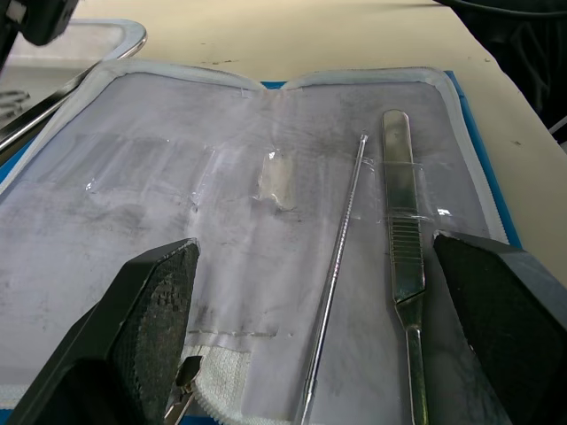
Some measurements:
Locate a flat metal handle and estimate the distance from the camera (m).
(403, 249), 0.102 metres

Between the point at (337, 258) and the point at (224, 36), which is further from where the shot was taken?
point at (224, 36)

Camera distance of the thin probe seen at (337, 258) in m?
0.101

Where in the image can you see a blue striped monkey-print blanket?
Not in the image.

